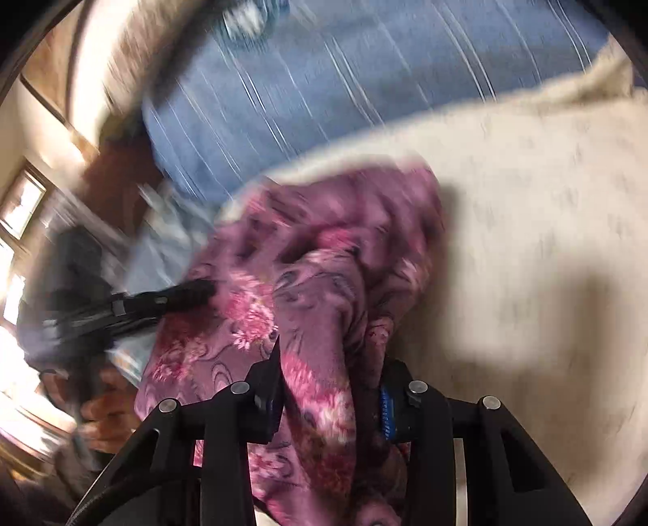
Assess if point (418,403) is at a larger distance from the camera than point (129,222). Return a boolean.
false
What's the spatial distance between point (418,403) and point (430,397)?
Roughly 5 mm in a straight line.
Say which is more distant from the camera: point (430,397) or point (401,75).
Probably point (401,75).
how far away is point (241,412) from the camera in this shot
About 71 mm from the camera.
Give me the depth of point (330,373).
84 mm from the camera.
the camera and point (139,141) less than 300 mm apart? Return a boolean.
false
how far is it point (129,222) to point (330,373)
Estimated: 895 mm.
